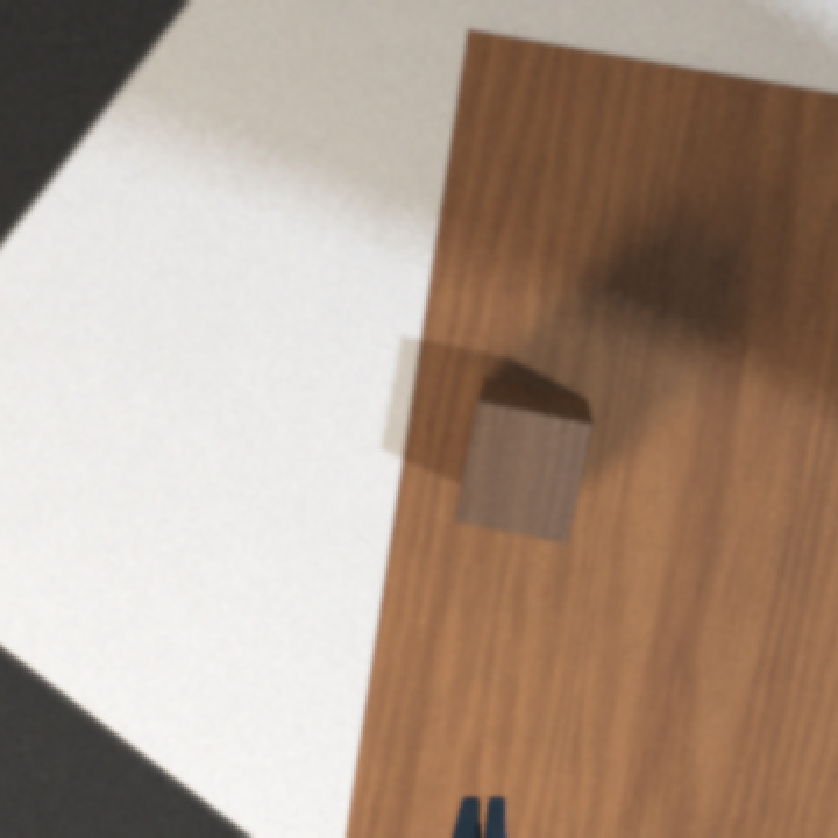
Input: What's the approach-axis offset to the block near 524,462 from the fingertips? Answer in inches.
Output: Around 10.2 inches to go.
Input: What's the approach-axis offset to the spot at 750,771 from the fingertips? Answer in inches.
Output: Around 12.4 inches to go.
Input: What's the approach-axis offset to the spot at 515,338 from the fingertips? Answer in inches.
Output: Around 12.5 inches to go.
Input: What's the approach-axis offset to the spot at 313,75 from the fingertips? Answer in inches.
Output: Around 12.6 inches to go.
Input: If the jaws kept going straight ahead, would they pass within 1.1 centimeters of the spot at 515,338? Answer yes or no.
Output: no
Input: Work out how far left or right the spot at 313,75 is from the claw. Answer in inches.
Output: It's 3.2 inches left.
